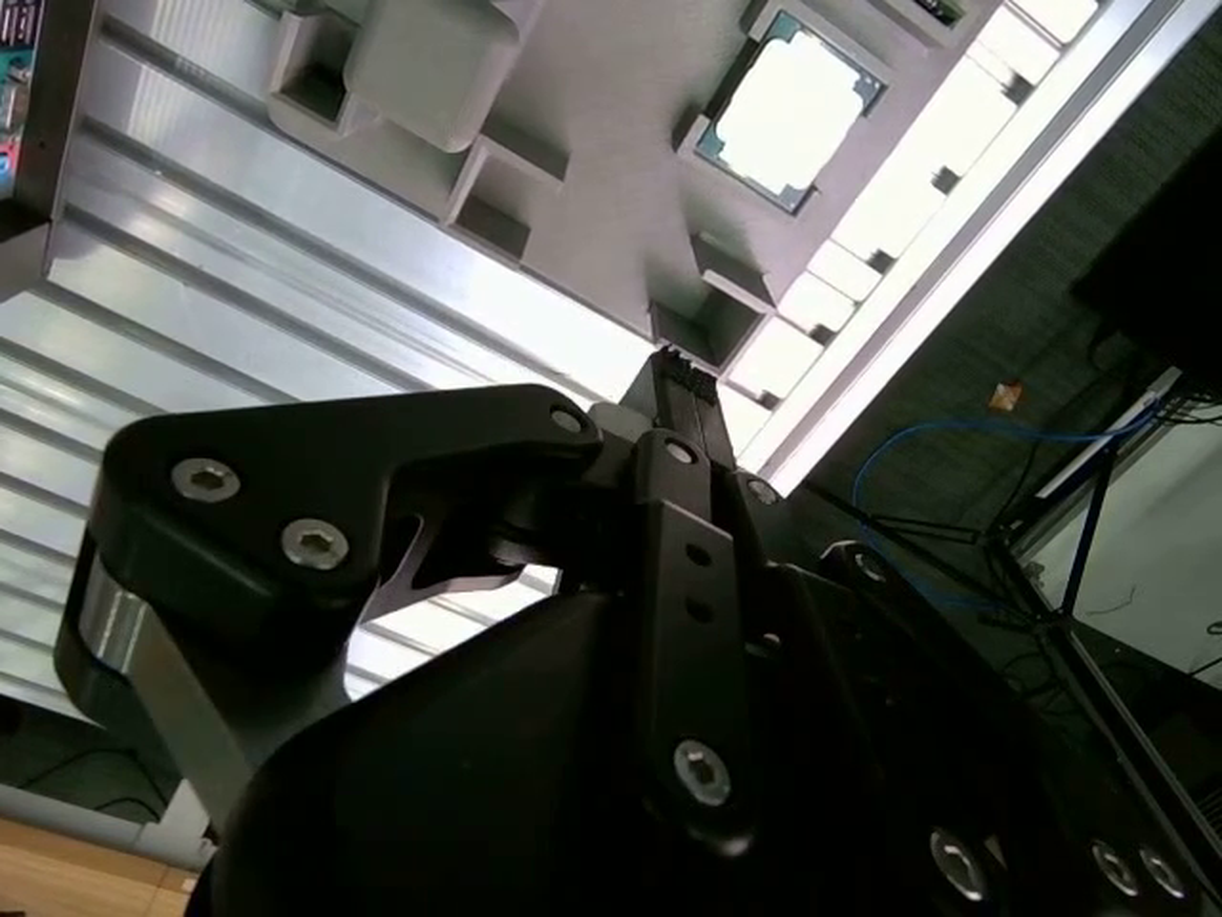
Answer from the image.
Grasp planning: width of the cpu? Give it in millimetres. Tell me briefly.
44 millimetres or so.

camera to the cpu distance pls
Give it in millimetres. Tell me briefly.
I'd estimate 272 millimetres.

